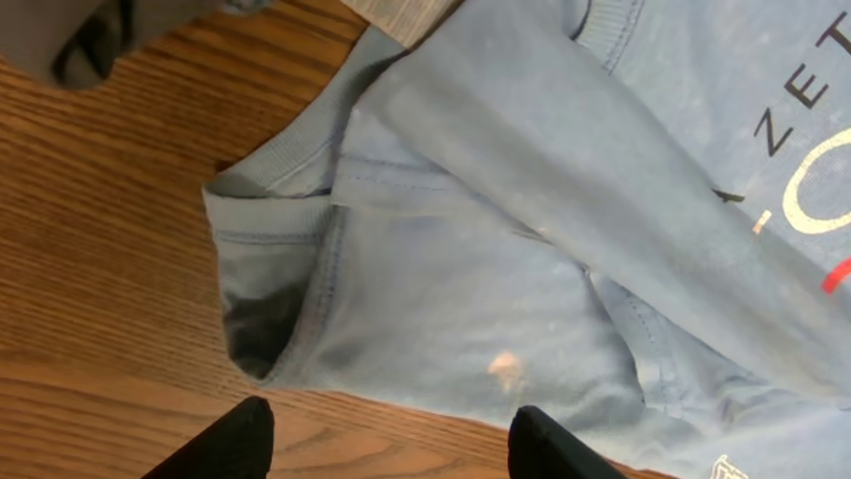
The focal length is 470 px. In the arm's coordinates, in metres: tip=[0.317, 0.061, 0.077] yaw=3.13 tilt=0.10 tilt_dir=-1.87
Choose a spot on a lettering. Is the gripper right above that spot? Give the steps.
Lettering: at (767, 116)
Spot straight below the gripper: (386, 269)
Offset right in the image ≈ 0.131 m
Offset up in the image ≈ 0.057 m
Image right, in the arm's axes = (cos(yaw), sin(yaw)) = (cos(3.13), sin(3.13)) = (-1.000, 0.012)
Image up, in the arm's axes = (-sin(yaw), cos(yaw)) = (-0.012, -1.000)
Move = offset right * image right + offset up * image up = 0.131 * (-1.000, 0.012) + 0.057 * (-0.012, -1.000) = (-0.132, -0.055) m
New position = tip + move = (0.317, 0.061) + (-0.132, -0.055) = (0.185, 0.006) m
Distance to move = sqrt((-0.132)^2 + (-0.055)^2) = 0.143 m
Lined up (within 0.02 m)? 0.143 >= 0.02, so no
